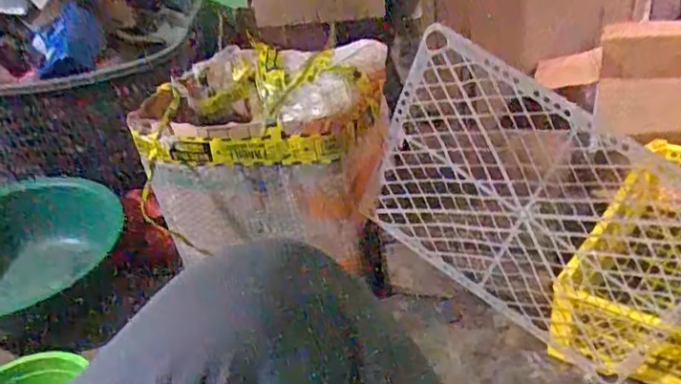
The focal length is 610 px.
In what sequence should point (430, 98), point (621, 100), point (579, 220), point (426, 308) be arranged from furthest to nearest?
point (621, 100)
point (426, 308)
point (430, 98)
point (579, 220)

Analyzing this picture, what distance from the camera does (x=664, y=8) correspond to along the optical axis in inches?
57.84

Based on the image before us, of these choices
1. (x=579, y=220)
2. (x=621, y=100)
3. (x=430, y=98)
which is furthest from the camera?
(x=621, y=100)

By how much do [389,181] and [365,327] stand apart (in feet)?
0.799

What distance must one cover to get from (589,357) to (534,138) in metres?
0.308

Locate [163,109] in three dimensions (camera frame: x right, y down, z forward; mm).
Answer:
(-260, -121, 925)

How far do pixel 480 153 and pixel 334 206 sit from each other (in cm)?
25.2

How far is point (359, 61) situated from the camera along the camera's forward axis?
0.967 m

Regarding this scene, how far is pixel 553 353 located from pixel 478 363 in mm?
107

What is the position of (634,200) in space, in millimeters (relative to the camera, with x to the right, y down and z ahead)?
(333, 9, 677)

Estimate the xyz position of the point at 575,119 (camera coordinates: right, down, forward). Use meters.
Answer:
(0.265, -0.081, 0.682)

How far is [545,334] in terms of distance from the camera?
816 mm

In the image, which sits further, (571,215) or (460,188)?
(460,188)

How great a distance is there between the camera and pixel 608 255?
0.712m

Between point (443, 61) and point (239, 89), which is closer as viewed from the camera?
point (443, 61)

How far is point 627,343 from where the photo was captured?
75.6cm

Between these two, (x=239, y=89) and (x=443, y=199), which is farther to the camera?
(x=239, y=89)

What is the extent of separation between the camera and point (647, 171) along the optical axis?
0.660 metres

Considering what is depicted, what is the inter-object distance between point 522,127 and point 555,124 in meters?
0.046

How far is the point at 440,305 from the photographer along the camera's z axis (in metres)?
0.925

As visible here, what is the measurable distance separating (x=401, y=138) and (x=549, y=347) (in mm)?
352

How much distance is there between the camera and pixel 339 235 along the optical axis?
960 mm

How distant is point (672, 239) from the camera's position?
2.191 feet
